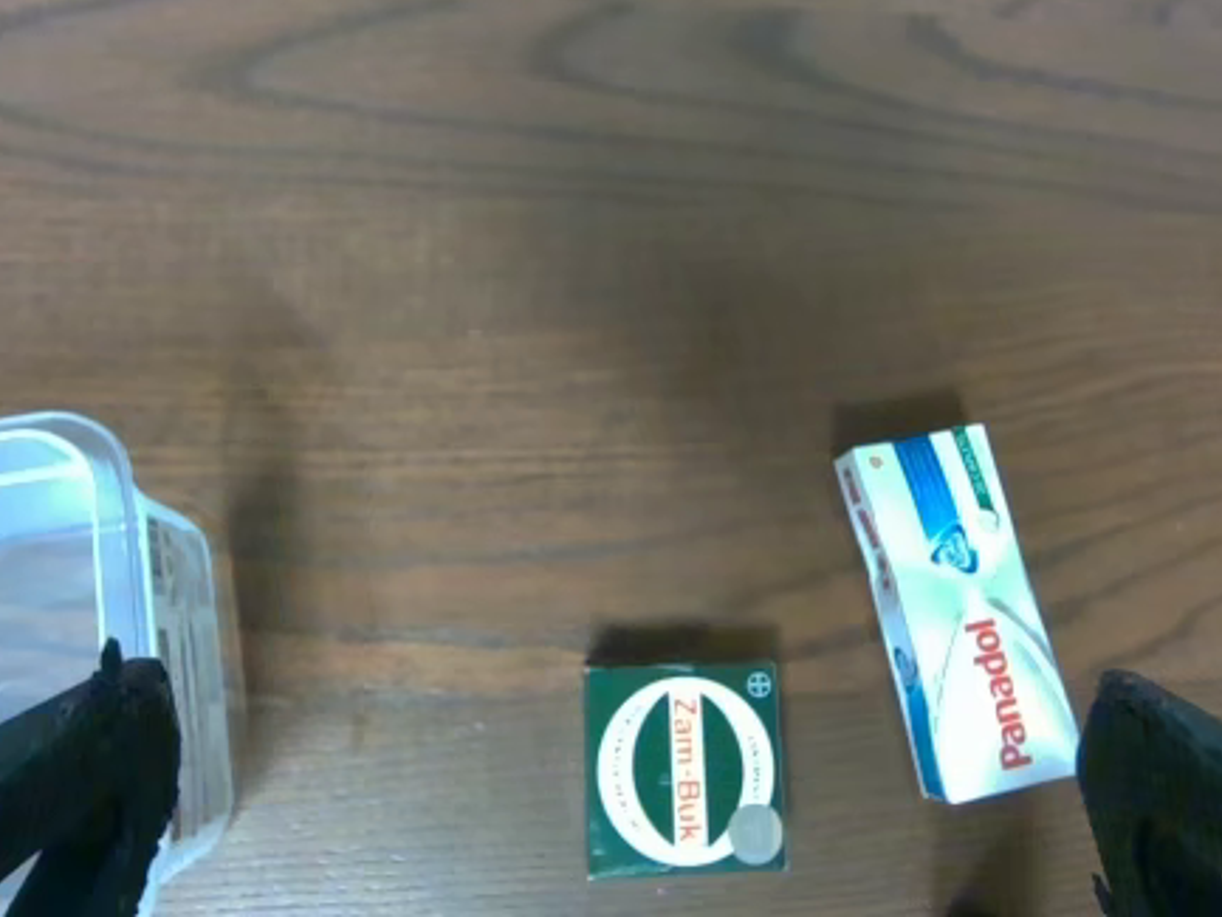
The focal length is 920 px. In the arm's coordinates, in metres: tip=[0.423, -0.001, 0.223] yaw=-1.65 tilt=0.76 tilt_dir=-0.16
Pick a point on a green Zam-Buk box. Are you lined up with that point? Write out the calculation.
Green Zam-Buk box: at (681, 720)
Going straight down, the gripper lands at: (578, 723)
Error right in the picture: about 0.032 m
Error up in the picture: about 0.002 m
Picture right, in the arm's axes = (cos(yaw), sin(yaw)) = (cos(-1.65), sin(-1.65)) = (-0.079, -0.997)
Picture up, in the arm's axes = (-sin(yaw), cos(yaw)) = (0.997, -0.079)
Move = error right * picture right + error up * picture up = 0.032 * (-0.079, -0.997) + 0.002 * (0.997, -0.079) = (-0.001, -0.032) m
Target = tip + move = (0.423, -0.001) + (-0.001, -0.032) = (0.422, -0.033) m
Distance to move = sqrt((-0.001)^2 + (-0.032)^2) = 0.032 m
Lined up (within 0.02 m)? 0.032 >= 0.02, so no
